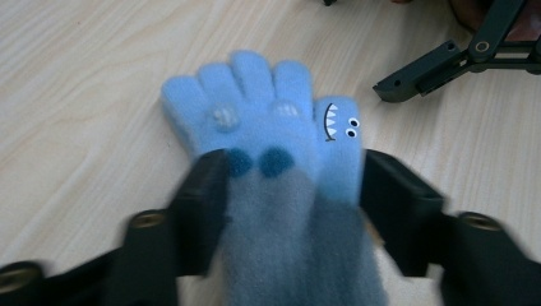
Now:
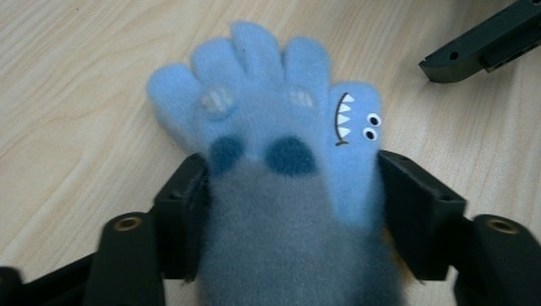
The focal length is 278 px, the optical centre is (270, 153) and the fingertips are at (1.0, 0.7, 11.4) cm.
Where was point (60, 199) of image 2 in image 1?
[68, 191]
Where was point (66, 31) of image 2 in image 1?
[69, 42]
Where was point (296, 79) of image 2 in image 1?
[283, 95]
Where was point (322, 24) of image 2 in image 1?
[295, 49]
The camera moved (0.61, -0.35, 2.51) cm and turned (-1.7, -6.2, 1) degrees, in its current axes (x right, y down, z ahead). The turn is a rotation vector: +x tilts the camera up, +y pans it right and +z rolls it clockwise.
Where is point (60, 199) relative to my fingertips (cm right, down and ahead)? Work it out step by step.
Match in image 1: (68, 191)
Lens distortion: small
Without the rotation = (68, 191) rotated by (1.7, 6.2, -1) degrees = (112, 183)
Disparity in x = 112 - 60 = 52 px
Pixels from centre = 112 - 270 = -158 px
Depth = (focal length * move right - pixels from centre * move ahead) / disparity = (278 * 0.61 - (-158) * 2.51) / 52 = (169.58 - (-396.58)) / 52 = 566.16 / 52 = 10.9 cm
Right of the camera = (x - centre x) * depth / focal length = (60 - 270) * 10.9 / 278 = -8.2 cm
Down from the camera = (y - centre y) * depth / focal length = (199 - 153) * 10.9 / 278 = 1.8 cm
Offset = (right, down, depth) - fingertips = (-8.2, 1.8, 10.9) - (1.0, 0.7, 11.4) = (-9.2, 1.1, -0.5) cm
Would closing now pinch that exact spot? no
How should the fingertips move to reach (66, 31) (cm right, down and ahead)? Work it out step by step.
Match in image 1: (69, 42)
Lens distortion: small
Without the rotation = (69, 42) rotated by (1.7, 6.2, -1) degrees = (108, 43)
Disparity in x = 108 - 66 = 42 px
Pixels from centre = 108 - 270 = -162 px
Depth = (focal length * move right - pixels from centre * move ahead) / disparity = (278 * 0.61 - (-162) * 2.51) / 42 = (169.58 - (-406.62)) / 42 = 576.2 / 42 = 13.7 cm
Right of the camera: about -10.2 cm
Down from the camera: about -6.1 cm
Offset = (right, down, depth) - fingertips = (-10.2, -6.1, 13.7) - (1.0, 0.7, 11.4) = (-11.2, -6.8, 2.3) cm
Would closing now pinch that exact spot? no
